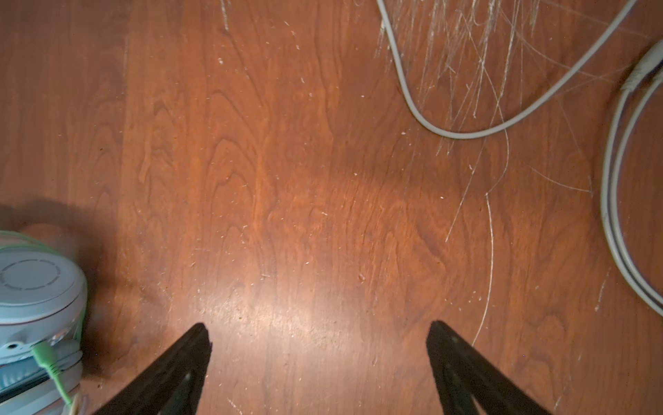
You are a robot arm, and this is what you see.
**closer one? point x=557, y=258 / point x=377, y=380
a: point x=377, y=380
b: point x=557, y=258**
b: point x=557, y=258

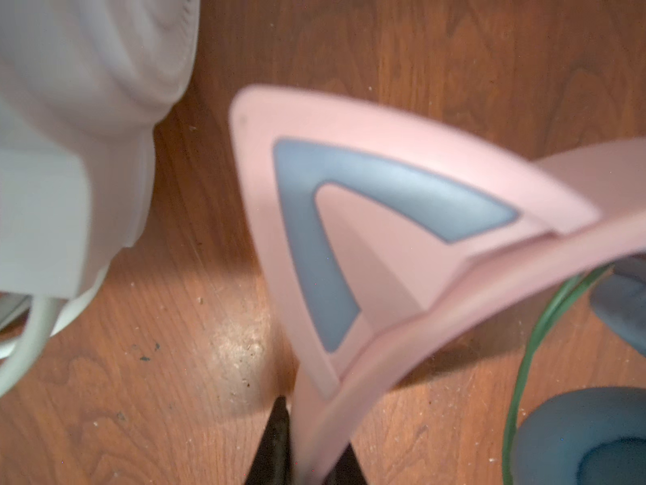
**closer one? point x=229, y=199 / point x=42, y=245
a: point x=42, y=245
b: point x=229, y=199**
a: point x=42, y=245

